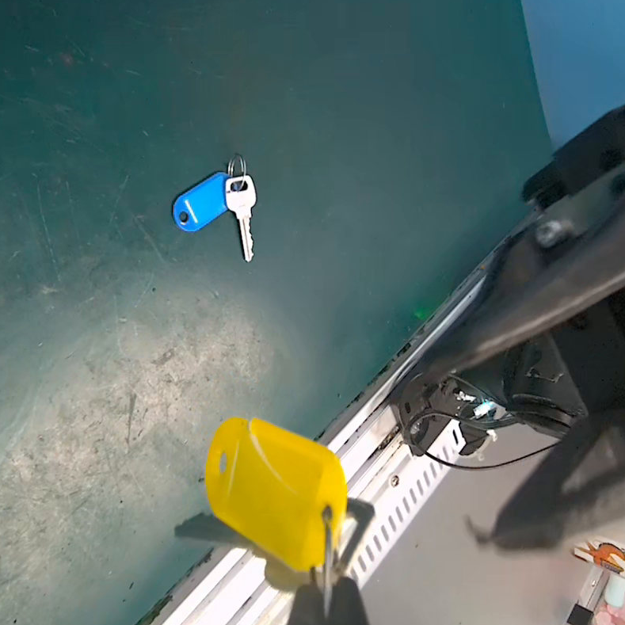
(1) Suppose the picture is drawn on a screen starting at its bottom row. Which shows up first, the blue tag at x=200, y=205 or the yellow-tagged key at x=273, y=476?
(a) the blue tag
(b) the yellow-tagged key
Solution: b
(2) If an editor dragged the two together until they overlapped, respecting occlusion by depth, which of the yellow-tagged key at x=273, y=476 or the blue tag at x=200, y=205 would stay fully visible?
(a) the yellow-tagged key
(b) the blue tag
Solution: a
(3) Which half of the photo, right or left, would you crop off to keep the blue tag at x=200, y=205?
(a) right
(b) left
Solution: a
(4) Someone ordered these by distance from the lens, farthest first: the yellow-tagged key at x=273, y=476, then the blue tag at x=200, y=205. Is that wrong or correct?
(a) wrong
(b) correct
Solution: a
